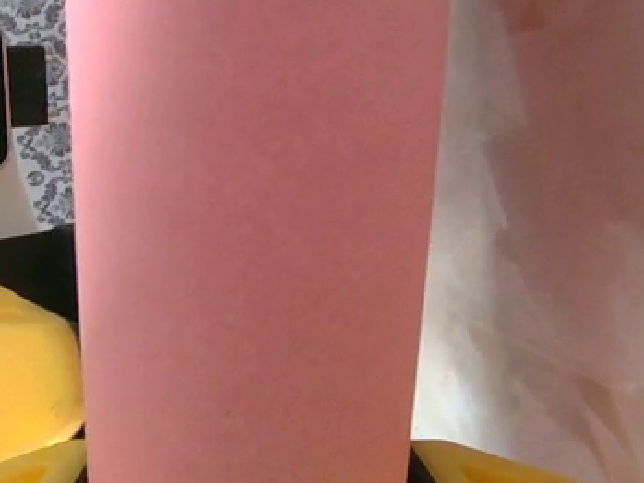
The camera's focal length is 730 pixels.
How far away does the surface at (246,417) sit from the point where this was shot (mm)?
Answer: 64
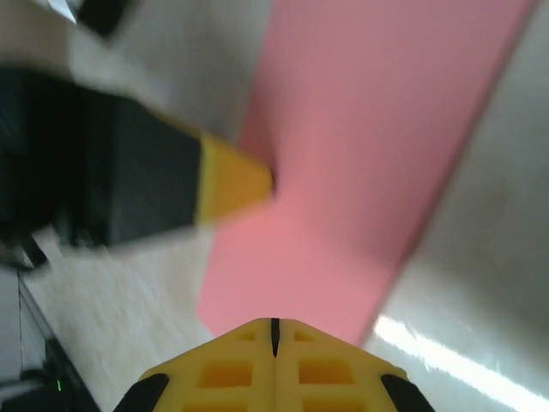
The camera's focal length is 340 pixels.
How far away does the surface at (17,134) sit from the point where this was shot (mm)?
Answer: 98
